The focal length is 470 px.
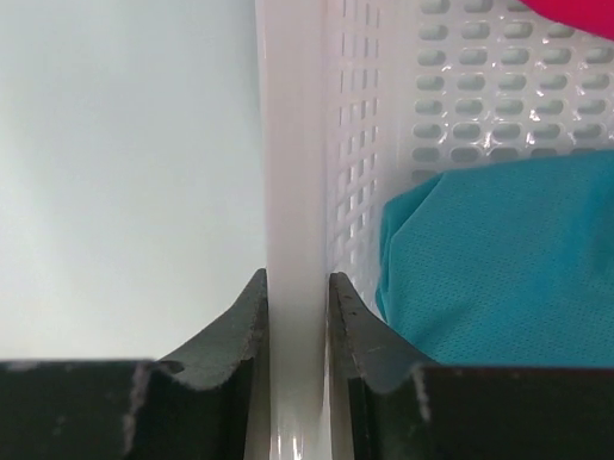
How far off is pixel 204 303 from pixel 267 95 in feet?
0.530

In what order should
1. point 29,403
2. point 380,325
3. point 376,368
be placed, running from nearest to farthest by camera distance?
point 29,403 < point 376,368 < point 380,325

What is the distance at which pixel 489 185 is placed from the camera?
180mm

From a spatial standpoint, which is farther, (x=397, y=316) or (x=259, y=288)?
(x=397, y=316)

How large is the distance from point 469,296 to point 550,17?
0.337 ft

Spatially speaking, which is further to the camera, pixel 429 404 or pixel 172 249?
pixel 172 249

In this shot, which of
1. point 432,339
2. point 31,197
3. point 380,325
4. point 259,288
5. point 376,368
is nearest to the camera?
point 376,368

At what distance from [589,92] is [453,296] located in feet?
0.327

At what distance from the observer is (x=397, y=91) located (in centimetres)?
18.4

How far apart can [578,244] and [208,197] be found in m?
0.152

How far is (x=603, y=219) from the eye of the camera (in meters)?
0.169

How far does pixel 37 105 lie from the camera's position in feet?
0.684

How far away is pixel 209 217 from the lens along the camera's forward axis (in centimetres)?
21.8

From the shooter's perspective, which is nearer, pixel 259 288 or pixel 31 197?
pixel 259 288

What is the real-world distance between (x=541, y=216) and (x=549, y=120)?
42mm

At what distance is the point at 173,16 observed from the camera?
0.190 metres

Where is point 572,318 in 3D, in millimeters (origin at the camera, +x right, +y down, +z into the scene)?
(90, 30, 156)

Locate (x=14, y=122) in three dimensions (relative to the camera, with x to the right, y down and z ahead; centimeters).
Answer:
(-13.5, -5.0, 21.2)

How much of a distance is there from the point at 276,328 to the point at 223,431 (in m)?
0.055

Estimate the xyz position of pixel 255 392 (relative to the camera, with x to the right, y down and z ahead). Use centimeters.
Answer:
(-0.8, 2.4, 6.9)

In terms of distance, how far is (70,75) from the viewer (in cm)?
20.3

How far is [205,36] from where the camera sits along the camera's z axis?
0.192 metres

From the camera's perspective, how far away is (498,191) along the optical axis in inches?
7.03
